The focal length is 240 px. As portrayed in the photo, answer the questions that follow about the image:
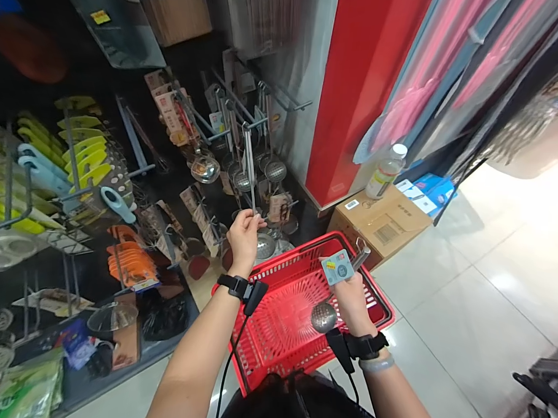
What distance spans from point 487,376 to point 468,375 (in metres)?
0.103

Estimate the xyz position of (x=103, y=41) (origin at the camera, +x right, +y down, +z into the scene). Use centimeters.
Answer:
(-27.3, -26.1, 37.1)

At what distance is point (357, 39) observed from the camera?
38.5 centimetres

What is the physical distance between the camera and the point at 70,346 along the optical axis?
1.113 m

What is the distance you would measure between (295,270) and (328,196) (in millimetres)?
360

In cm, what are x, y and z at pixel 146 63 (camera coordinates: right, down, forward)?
(-24.1, -26.5, 43.2)

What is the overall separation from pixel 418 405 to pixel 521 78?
921 mm

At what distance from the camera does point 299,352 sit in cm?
83.1

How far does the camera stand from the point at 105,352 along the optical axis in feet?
3.586

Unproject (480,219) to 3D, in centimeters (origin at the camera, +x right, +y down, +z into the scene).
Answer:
(144.6, 7.7, 170.4)

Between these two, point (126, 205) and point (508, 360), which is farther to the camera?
point (508, 360)

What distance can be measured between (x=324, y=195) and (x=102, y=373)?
4.153 ft

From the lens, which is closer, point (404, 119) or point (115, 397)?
point (404, 119)

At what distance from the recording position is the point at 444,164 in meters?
1.049

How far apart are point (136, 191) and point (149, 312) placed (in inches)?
31.05

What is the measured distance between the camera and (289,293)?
0.964m

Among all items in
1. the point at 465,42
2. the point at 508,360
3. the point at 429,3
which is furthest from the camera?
the point at 508,360

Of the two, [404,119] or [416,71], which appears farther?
[404,119]

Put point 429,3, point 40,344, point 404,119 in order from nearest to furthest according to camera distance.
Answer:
point 429,3 < point 404,119 < point 40,344

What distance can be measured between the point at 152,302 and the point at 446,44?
1.439 m

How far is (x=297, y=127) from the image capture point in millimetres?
681

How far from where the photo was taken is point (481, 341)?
4.228 feet

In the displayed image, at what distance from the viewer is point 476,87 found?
639mm
